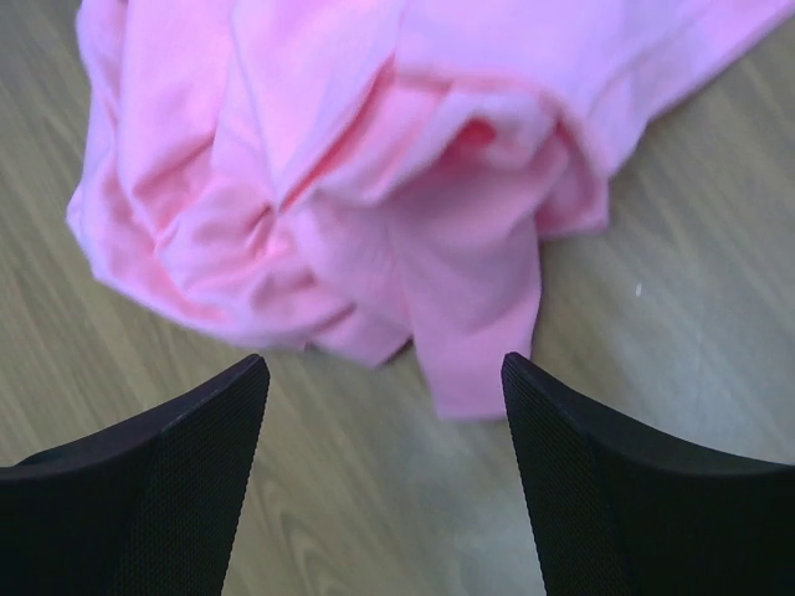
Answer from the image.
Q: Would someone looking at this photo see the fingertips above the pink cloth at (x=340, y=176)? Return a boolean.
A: False.
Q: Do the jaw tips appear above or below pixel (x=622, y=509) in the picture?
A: In the picture, the jaw tips are above pixel (x=622, y=509).
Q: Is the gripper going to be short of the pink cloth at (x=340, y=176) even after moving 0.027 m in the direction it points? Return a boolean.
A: True
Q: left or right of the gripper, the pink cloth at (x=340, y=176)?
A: Left, no doubt.
